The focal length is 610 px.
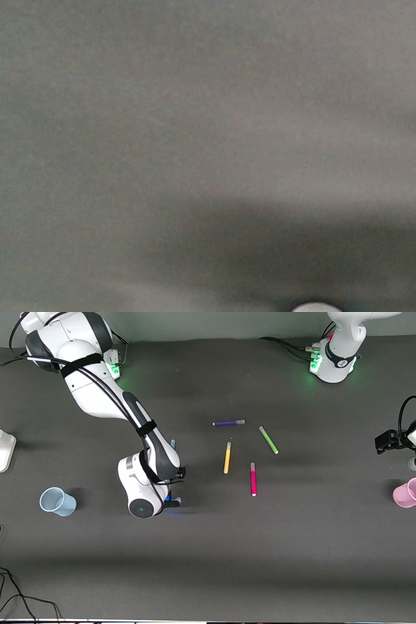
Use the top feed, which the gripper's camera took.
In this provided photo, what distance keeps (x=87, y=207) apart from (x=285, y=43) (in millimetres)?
63

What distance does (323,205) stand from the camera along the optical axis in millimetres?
122

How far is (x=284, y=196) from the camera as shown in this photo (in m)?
0.121

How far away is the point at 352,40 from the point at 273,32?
0.012 m

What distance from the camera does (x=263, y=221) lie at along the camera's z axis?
5.08 inches

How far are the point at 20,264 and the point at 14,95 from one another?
2.33 inches

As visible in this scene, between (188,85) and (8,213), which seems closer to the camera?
(188,85)

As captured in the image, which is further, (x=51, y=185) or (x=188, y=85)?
(x=51, y=185)

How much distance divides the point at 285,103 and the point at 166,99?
0.021 m

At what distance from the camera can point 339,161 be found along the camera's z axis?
0.111m

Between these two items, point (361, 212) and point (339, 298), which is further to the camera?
point (339, 298)

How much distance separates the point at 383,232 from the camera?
0.407 ft

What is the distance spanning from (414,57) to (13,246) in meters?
0.106

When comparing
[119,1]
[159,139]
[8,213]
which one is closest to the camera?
[119,1]

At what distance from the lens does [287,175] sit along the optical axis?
0.383 ft

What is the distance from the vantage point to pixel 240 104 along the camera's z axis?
10.6cm

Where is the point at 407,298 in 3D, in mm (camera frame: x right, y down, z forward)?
(48, 34, 140)

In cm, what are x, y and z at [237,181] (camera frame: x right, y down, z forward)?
(0.6, 0.5, 12.1)

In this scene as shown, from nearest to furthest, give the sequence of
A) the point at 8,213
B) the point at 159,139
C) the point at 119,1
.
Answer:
the point at 119,1, the point at 159,139, the point at 8,213

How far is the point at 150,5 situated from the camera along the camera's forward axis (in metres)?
0.095

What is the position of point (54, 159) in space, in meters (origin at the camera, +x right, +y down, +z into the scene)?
(-0.029, 0.001, 0.127)

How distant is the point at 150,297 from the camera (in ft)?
0.530
